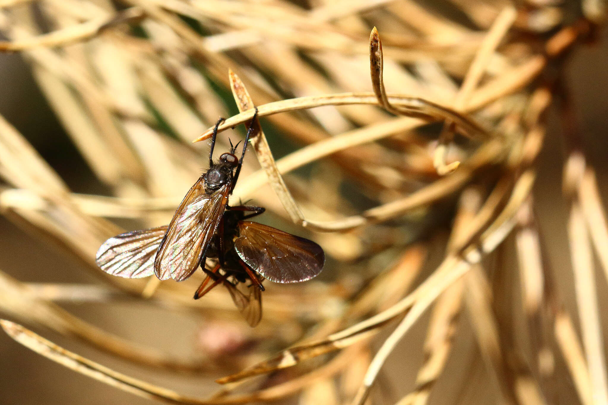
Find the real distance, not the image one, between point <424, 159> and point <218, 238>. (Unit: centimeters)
About 1.8 centimeters.
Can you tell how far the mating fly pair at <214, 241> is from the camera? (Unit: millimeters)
About 55 millimeters.
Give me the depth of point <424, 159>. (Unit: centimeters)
About 6.1 centimeters.
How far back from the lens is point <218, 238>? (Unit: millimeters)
About 55 millimeters.
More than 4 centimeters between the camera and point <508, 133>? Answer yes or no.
Yes.
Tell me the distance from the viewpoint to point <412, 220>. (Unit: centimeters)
About 6.3 centimeters.
